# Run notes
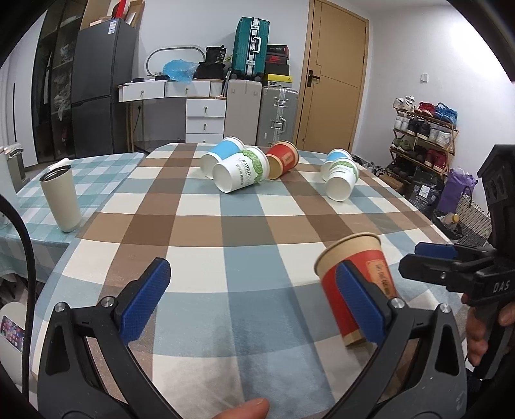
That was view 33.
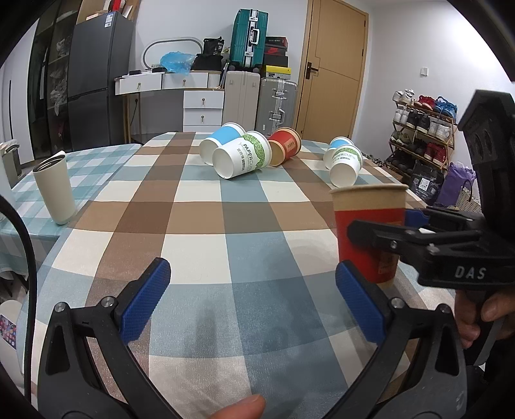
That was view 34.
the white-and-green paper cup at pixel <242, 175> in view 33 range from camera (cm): 33
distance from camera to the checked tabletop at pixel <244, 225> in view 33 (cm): 27
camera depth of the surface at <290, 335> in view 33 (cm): 14
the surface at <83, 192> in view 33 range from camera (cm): 43
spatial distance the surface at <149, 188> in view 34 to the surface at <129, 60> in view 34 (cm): 221
